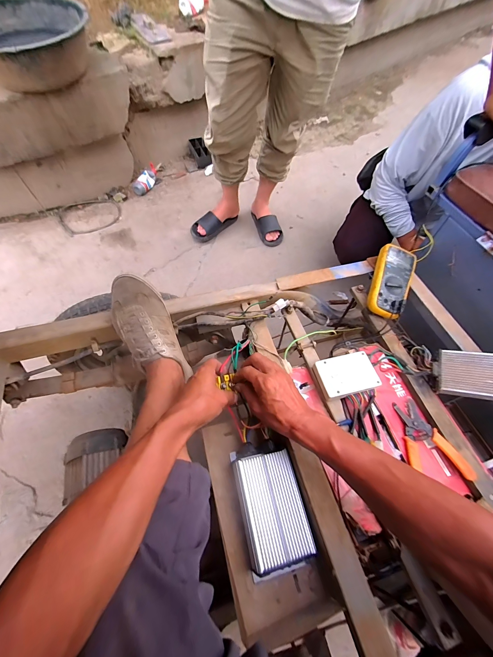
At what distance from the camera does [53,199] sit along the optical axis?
131.1 centimetres

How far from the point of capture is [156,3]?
4.311 ft

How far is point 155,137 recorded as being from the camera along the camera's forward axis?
1.41m

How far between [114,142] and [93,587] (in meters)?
1.61

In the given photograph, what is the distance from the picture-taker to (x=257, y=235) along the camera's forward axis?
1.31 meters

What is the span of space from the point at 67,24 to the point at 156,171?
582 mm

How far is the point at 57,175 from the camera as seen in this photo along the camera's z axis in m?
1.24

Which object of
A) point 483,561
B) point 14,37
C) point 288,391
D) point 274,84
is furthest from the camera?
point 14,37

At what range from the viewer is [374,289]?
61.9cm

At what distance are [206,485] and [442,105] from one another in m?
1.02

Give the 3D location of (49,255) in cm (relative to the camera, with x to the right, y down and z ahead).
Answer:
(-91.1, -33.7, 122.8)

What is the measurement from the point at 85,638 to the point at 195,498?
146 millimetres

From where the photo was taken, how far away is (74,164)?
48.49 inches

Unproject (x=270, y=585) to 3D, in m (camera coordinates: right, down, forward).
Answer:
(0.036, 0.391, 0.404)

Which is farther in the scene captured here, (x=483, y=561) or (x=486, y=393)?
(x=486, y=393)

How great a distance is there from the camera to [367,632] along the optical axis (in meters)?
0.34

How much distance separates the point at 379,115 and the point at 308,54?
5.371 feet

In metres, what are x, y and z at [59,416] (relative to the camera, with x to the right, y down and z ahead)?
(-0.642, 0.302, 0.909)

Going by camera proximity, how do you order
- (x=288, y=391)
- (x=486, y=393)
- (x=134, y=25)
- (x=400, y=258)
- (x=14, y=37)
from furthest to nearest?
(x=134, y=25) → (x=14, y=37) → (x=400, y=258) → (x=486, y=393) → (x=288, y=391)

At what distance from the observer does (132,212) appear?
1.37m

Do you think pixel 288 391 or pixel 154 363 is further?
pixel 154 363

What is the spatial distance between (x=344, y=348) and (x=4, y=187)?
1605 mm

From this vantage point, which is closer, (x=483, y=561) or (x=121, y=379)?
(x=483, y=561)
